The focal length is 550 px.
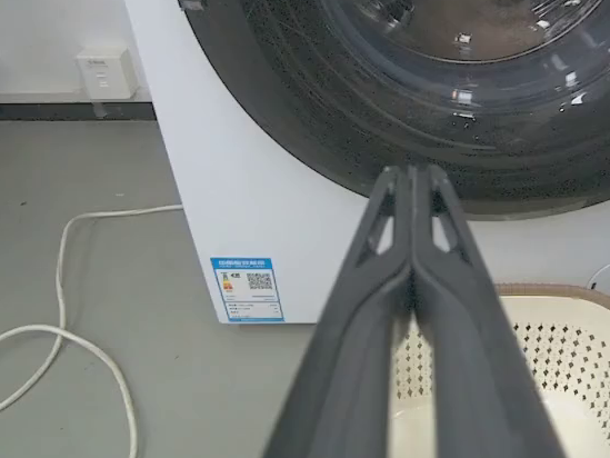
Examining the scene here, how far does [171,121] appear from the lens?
1.762ft

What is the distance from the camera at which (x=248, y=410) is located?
0.674 m

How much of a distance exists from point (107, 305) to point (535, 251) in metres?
0.584

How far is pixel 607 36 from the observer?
1.412 ft

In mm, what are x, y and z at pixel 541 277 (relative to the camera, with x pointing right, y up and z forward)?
(269, -59, 600)

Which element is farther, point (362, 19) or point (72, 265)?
point (72, 265)

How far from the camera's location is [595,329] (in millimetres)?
532

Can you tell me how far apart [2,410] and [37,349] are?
0.084m

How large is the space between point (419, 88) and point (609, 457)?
0.423 meters

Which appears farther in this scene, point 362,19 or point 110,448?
point 110,448

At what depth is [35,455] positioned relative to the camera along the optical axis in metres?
0.682

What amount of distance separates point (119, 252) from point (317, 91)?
1.822 ft

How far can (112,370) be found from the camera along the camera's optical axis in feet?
2.453

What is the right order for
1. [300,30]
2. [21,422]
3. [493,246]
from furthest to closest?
[21,422] > [493,246] > [300,30]

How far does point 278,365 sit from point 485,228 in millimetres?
309

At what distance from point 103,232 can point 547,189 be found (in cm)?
73.0

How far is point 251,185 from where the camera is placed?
0.575 metres

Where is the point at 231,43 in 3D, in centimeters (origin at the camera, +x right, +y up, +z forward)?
(-6.0, 14.9, 44.2)

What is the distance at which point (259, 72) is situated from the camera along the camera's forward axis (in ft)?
1.496

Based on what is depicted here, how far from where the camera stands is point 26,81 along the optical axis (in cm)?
123.6

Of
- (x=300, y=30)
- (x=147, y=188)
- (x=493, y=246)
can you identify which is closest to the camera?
(x=300, y=30)

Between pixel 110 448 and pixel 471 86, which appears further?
pixel 110 448

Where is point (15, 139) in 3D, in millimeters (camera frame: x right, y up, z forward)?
(-594, 191, 1240)
